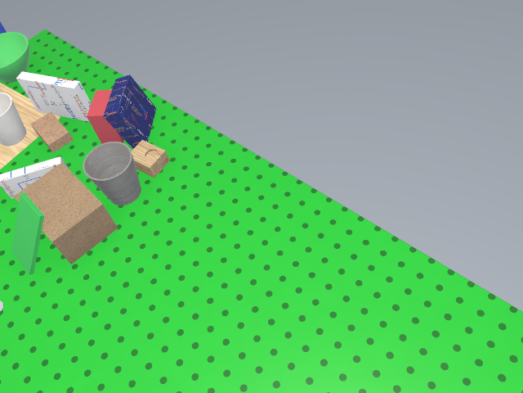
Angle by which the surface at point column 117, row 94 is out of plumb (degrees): 74
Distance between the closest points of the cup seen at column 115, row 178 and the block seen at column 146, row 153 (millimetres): 18
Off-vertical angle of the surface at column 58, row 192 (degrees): 90
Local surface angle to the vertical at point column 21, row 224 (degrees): 37
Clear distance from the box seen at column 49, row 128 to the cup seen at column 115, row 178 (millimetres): 162
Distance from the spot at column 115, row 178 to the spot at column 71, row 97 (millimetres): 278
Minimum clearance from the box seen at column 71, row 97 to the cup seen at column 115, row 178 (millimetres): 173
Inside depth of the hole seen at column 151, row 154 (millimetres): 5
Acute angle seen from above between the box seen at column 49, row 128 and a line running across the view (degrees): 50
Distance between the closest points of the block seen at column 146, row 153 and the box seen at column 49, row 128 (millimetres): 160
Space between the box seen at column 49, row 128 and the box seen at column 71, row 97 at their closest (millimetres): 12
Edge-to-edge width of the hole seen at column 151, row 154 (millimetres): 24
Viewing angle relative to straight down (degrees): 37
